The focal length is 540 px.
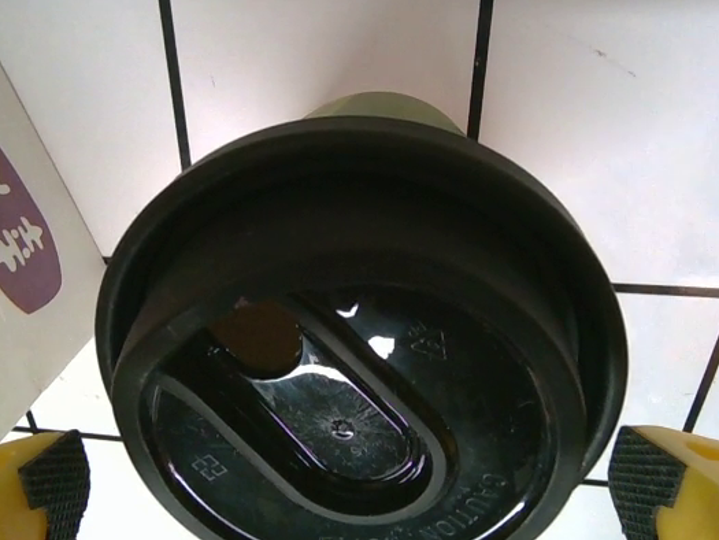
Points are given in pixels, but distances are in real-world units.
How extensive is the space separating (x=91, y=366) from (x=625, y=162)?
0.232 meters

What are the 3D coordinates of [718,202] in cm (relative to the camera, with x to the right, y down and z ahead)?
(11.9, -2.3, 18.3)

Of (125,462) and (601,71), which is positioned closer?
(601,71)

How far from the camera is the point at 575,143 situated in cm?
17.7

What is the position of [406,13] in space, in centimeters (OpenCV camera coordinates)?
(1.4, -7.8, 16.2)

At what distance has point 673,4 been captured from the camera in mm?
156

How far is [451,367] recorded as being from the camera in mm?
76

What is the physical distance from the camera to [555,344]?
2.77 inches

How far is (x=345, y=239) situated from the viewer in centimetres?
6.6

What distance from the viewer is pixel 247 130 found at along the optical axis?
0.183 m

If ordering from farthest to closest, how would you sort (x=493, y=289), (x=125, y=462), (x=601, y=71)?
(x=125, y=462), (x=601, y=71), (x=493, y=289)

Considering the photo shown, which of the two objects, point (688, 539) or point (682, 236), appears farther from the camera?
point (682, 236)

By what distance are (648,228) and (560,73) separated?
0.207 ft

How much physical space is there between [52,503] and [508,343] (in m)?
0.073

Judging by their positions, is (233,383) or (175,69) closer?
(233,383)

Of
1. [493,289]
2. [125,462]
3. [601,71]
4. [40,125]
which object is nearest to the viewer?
[493,289]

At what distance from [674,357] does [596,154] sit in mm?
91

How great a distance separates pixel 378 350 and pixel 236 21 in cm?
13.4

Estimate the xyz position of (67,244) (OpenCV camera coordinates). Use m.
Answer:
(-0.108, -0.009, 0.193)

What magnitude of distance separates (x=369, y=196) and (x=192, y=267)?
26 mm

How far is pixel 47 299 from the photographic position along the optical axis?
179mm

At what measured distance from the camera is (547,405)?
0.076m

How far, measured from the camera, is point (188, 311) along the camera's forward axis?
68 mm
